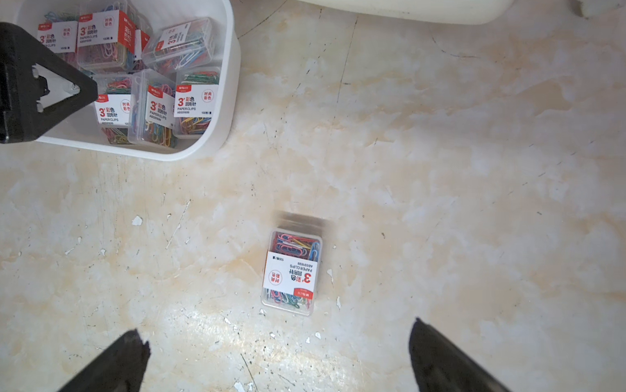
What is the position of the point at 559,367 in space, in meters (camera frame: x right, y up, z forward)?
(0.210, -0.137, 0.273)

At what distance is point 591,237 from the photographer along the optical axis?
10.89 inches

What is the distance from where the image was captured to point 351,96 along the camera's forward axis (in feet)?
0.955

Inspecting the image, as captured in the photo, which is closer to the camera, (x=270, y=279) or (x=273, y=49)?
(x=270, y=279)

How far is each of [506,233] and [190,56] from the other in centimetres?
34.6

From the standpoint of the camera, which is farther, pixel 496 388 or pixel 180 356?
pixel 180 356

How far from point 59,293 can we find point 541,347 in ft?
1.652

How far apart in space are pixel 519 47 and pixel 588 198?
141mm

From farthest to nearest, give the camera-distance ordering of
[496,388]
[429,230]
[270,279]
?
[429,230] → [270,279] → [496,388]

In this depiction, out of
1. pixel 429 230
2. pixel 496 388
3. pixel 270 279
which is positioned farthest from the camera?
pixel 429 230

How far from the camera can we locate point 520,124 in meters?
0.283

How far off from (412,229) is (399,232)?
13mm

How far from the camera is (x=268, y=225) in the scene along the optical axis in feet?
0.948

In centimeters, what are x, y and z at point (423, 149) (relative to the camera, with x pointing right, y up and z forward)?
(10.6, 4.3, 28.6)

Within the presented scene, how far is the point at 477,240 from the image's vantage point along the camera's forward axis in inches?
11.03

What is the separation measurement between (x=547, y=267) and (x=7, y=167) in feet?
2.000

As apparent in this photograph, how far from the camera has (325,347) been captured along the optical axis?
282mm

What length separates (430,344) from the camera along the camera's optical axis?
0.304 feet

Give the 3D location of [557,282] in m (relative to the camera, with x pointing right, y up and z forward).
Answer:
(0.212, -0.070, 0.276)

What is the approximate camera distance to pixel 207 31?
0.268 metres

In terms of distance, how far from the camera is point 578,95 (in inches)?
11.12

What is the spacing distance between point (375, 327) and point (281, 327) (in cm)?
9.3

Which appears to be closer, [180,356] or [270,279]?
[270,279]
